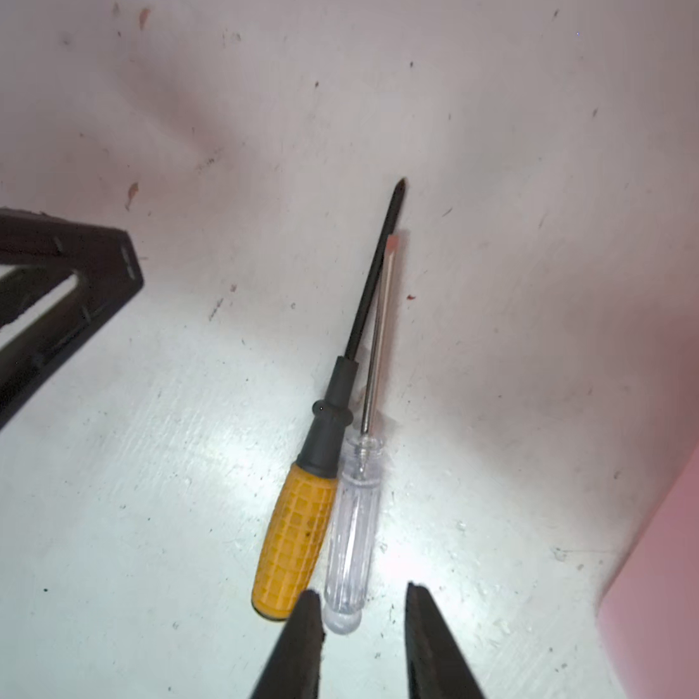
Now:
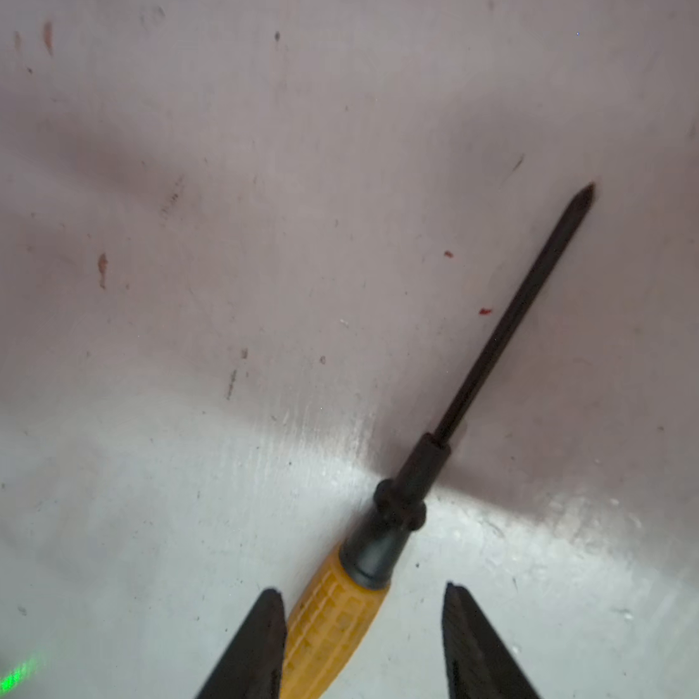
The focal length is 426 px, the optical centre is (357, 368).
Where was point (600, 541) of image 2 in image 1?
[453, 470]
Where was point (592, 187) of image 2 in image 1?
[487, 242]
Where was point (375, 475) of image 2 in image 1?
[312, 398]
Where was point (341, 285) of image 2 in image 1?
[320, 256]
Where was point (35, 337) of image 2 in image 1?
hidden
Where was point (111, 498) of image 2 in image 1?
[72, 385]
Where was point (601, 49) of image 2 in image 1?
[503, 163]
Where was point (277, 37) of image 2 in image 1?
[316, 84]
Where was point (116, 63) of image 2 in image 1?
[194, 56]
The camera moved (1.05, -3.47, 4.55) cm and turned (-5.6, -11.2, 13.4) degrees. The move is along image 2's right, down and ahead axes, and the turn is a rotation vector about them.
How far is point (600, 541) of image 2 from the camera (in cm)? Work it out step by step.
In image 1: (453, 470)
Lens distortion: small, but non-square pixels can throw off triangulation
Depth by eye ≈ 11.1 cm
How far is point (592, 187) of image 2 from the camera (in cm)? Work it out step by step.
In image 1: (487, 242)
Lens distortion: small, but non-square pixels can throw off triangulation
Depth by eye ≈ 9.4 cm
